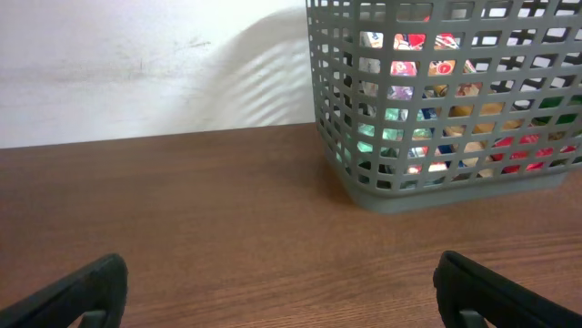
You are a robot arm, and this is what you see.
How much does the wrist need to advance for the fingertips to be even with the container at [436, 187]?
25 cm
Is it a move to the right to line the TCP up with the container at [436, 187]? (yes/no)
yes
